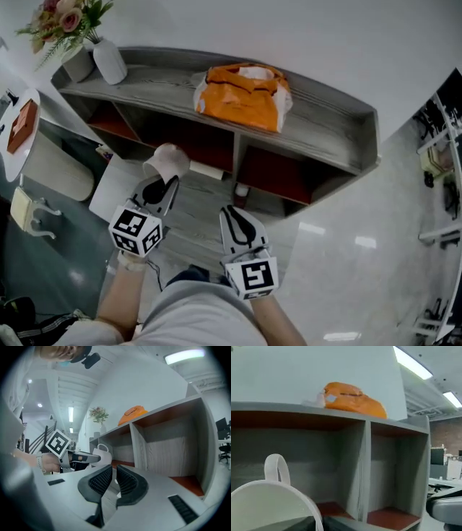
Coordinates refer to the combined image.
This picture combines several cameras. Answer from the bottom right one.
- Please determine how far apart the spot at pixel (304, 475) and the spot at pixel (300, 414) are. Report lengths in cm. Return JSON.
- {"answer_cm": 17.8}
- I'd like the distance from the camera to the spot at pixel (300, 414). Report lengths in cm. Return JSON.
- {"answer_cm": 18.3}
- distance camera the spot at pixel (400, 387)
Report lengths in cm. Return JSON.
- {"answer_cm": 56.5}
- distance from camera to the spot at pixel (390, 380) (cm)? Return JSON.
- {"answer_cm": 53.0}
- Find the depth of the spot at pixel (360, 508). Report lengths in cm. Return JSON.
- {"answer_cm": 22.5}
